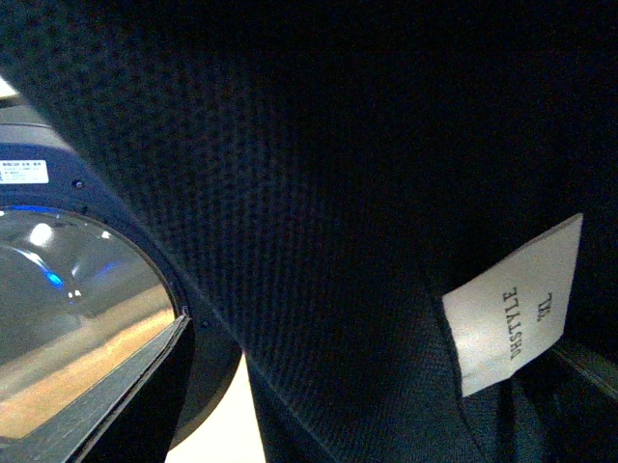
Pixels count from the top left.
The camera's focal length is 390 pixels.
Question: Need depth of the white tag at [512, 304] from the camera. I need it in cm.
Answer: ~7.3 cm

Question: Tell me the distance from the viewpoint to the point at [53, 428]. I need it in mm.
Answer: ~62 mm

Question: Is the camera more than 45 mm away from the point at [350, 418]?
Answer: yes

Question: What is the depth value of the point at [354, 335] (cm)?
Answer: ~7.0 cm

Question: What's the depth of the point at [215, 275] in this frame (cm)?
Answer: ~6.3 cm

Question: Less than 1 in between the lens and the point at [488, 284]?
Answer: no

